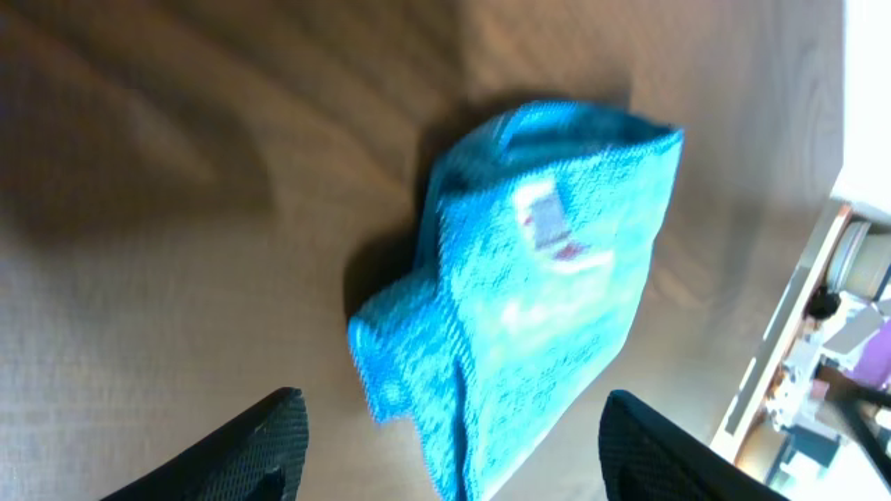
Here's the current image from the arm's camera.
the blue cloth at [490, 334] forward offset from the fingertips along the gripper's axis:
5.8 centimeters.
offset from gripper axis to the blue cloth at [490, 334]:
1.6 centimeters right, 2.4 centimeters down.
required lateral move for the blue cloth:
Right.
